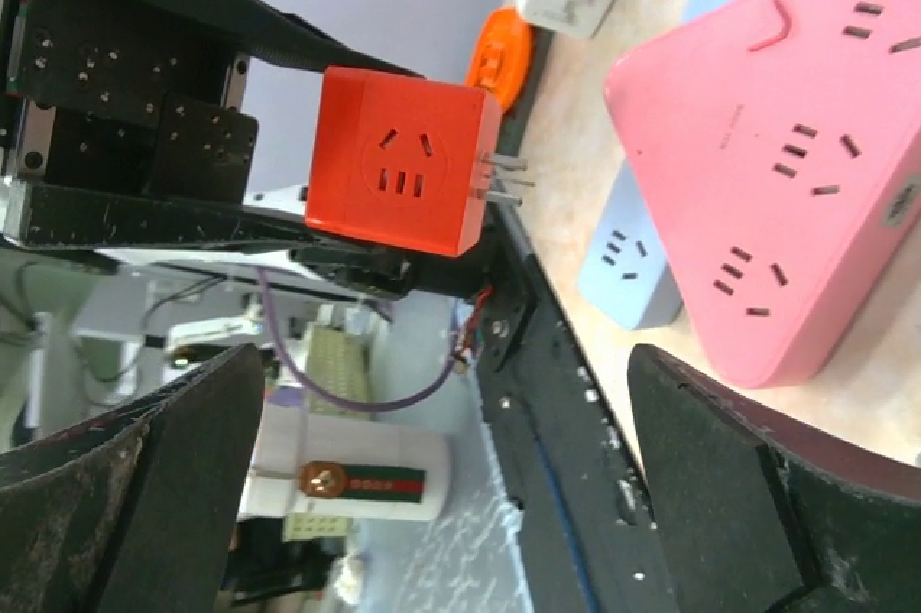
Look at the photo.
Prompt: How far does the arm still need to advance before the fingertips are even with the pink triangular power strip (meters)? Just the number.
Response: 0.078

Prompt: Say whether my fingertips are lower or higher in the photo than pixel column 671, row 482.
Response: higher

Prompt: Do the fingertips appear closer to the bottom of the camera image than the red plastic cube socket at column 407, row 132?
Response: yes

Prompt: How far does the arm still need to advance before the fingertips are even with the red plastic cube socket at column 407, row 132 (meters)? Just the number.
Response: 0.095

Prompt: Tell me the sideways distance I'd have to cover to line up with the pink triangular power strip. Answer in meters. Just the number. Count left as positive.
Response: -0.105

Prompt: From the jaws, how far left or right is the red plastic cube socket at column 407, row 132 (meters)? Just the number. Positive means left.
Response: 0.016

